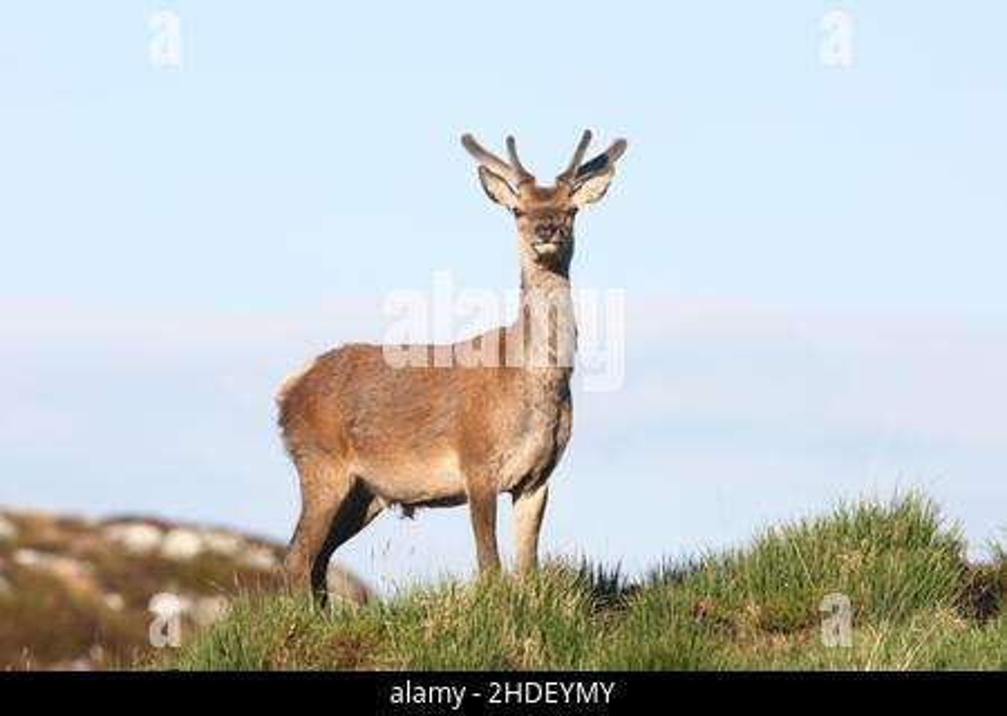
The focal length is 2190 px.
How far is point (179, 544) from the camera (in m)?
15.891
